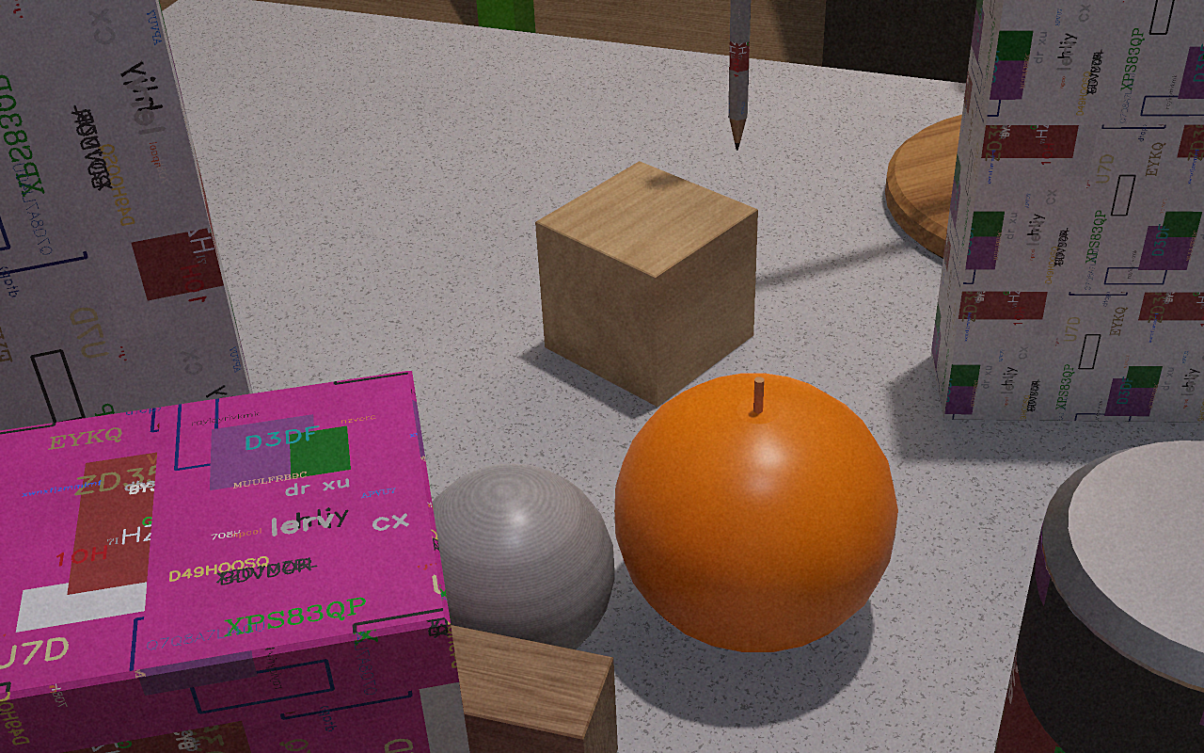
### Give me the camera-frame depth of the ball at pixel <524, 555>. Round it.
14 inches or so.

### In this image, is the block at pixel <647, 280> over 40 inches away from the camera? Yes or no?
no

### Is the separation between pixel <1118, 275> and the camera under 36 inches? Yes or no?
yes

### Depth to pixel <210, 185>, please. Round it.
It's roughly 25 inches from the lens.

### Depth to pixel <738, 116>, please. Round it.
Around 20 inches.

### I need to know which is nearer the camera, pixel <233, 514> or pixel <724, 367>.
Should be pixel <233, 514>.

